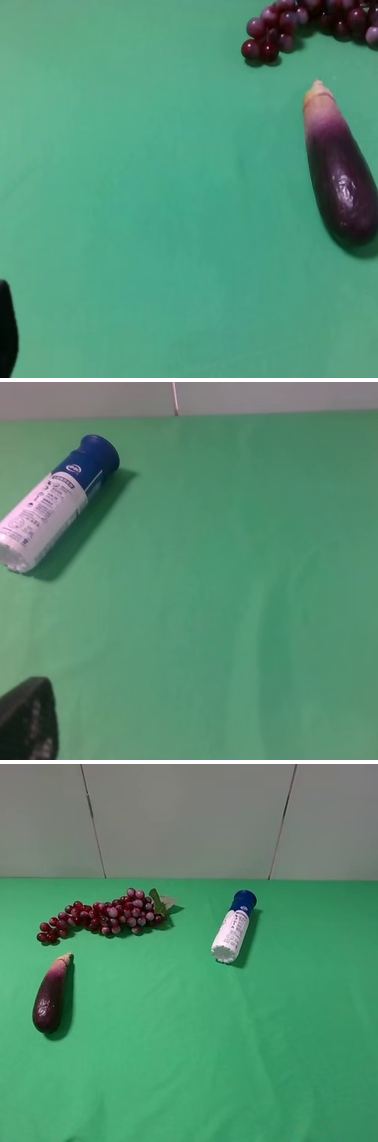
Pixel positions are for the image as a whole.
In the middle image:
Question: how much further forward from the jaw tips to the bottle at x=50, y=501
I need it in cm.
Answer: 35.7 cm.

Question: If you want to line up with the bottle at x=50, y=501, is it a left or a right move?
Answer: Left.

